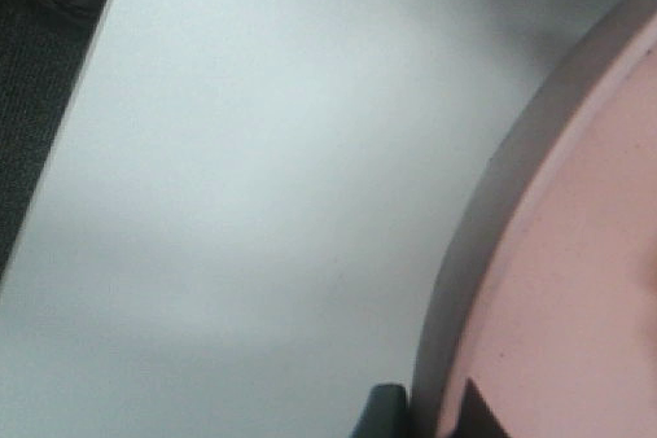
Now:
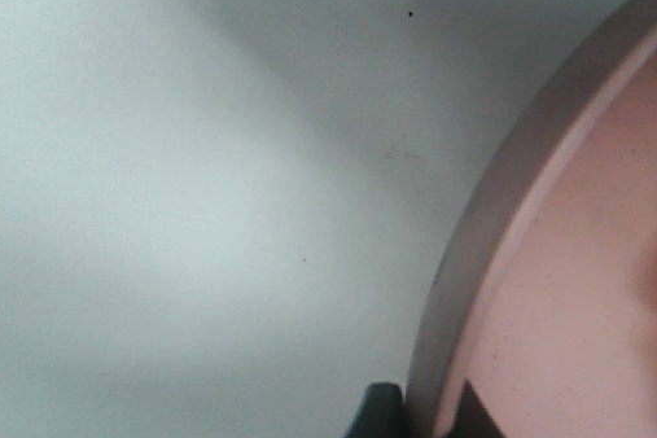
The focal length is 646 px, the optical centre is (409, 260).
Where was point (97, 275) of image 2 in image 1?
[322, 176]
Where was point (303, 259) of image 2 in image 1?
[481, 166]
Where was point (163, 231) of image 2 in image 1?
[373, 137]
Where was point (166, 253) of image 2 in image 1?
[374, 158]
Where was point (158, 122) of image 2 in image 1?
[373, 36]
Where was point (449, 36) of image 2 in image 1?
out of view
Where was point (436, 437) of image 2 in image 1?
on the gripper
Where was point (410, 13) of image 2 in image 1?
out of view
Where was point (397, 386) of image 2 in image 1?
on the gripper
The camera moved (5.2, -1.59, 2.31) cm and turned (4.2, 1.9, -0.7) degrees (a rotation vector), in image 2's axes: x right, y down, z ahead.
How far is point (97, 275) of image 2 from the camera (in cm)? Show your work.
Match in image 1: (322, 176)
Lens distortion: small
Corrected for the turn = (322, 176) rotated by (-4.2, -1.9, 0.7) degrees = (301, 222)
Disparity in x = 301 − 97 = 204 px
Pixels from centre = 301 − 409 = -108 px
Depth = (focal length × move right − pixels from centre × move ahead) ÷ disparity = (646 × 5.2 − (-108) × 2.31) ÷ 204 = (3359.2 − (-249.48)) ÷ 204 = 3608.68 ÷ 204 = 17.7 cm
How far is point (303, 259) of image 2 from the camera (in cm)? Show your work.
Match in image 1: (481, 166)
Lens distortion: small
Corrected for the turn = (481, 166) rotated by (-4.2, -1.9, 0.7) degrees = (460, 215)
Disparity in x = 460 − 303 = 157 px
Pixels from centre = 460 − 409 = 51 px
Depth = (focal length × move right − pixels from centre × move ahead) ÷ disparity = (646 × 5.2 − 51 × 2.31) ÷ 157 = (3359.2 − 117.81) ÷ 157 = 3241.39 ÷ 157 = 20.6 cm
